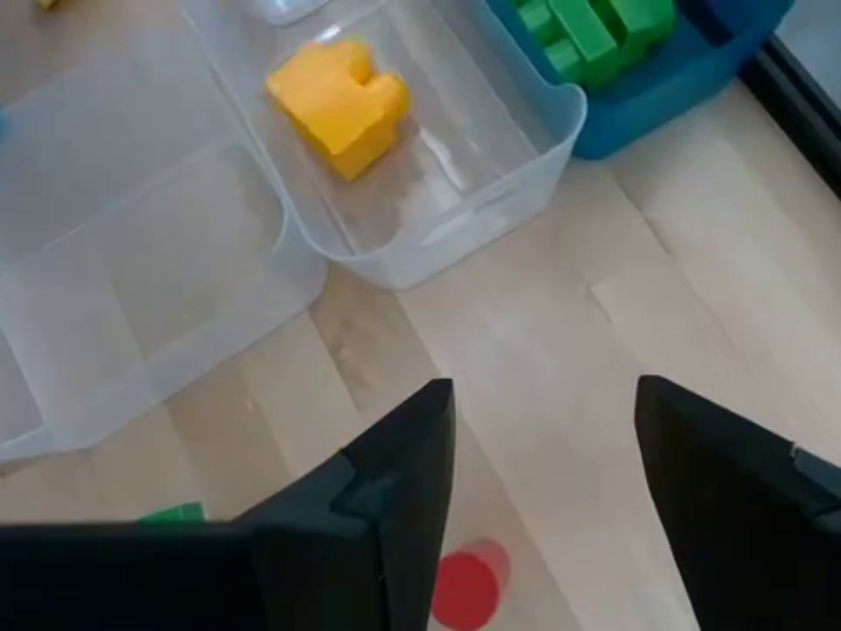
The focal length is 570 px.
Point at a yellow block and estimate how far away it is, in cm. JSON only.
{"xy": [344, 104], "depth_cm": 30.6}
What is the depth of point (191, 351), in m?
0.284
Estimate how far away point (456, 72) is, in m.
0.348
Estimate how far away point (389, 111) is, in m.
0.308
